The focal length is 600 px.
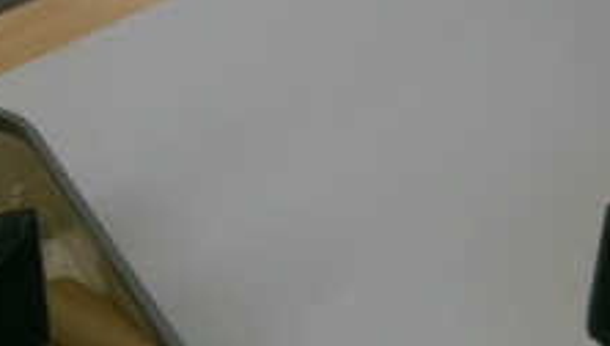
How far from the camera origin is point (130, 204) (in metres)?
0.330

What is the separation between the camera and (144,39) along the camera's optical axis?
1.374 ft

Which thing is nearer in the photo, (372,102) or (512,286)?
(512,286)

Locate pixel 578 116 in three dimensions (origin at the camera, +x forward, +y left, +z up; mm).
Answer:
(384, -168, 34)

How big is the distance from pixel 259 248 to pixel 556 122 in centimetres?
20.2

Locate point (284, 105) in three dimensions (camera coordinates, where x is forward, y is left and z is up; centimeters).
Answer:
(38.2, 1.4, 4.3)

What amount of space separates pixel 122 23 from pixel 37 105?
3.70 inches

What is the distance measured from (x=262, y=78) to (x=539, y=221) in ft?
0.625

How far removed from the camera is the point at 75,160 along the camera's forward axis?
0.348 meters

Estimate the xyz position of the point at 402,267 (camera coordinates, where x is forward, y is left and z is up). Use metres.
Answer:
(0.311, -0.049, -0.049)

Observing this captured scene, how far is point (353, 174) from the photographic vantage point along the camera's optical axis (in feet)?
1.146

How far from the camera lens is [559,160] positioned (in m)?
0.360

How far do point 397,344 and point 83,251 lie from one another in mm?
151

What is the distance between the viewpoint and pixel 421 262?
0.314m

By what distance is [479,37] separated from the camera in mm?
430

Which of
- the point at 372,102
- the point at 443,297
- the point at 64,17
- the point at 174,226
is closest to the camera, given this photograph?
the point at 443,297

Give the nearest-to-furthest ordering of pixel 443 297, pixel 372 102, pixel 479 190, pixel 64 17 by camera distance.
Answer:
pixel 443 297 → pixel 479 190 → pixel 372 102 → pixel 64 17

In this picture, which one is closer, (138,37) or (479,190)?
(479,190)

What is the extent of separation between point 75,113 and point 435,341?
0.255 metres

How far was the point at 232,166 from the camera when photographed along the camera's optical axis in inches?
13.79

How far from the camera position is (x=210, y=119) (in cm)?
37.3

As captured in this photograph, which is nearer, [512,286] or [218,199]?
[512,286]

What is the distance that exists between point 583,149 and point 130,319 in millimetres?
282
